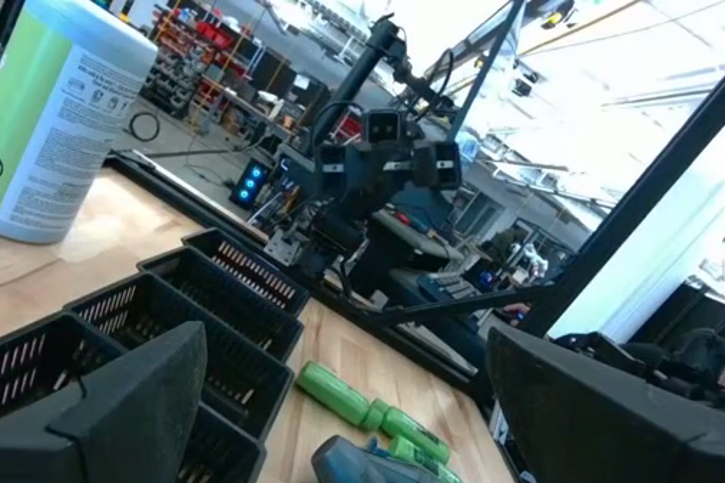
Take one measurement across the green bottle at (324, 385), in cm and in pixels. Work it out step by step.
Real size ≈ 8.4 cm
Opposite edges: (301, 369), (365, 416)
Size in the image = √((365 - 301)² + (416 - 369)²) = 79 px
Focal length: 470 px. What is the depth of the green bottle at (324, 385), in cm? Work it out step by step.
Depth = focal length · real size / size in the image = 470 · 8.4 / 79 = 50.0 cm
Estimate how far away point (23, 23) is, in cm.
36.5
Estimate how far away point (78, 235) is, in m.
0.513
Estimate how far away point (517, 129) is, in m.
4.466
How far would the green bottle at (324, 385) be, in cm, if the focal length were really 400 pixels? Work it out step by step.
Depth = focal length · real size / size in the image = 400 · 8.4 / 79 = 42.5 cm
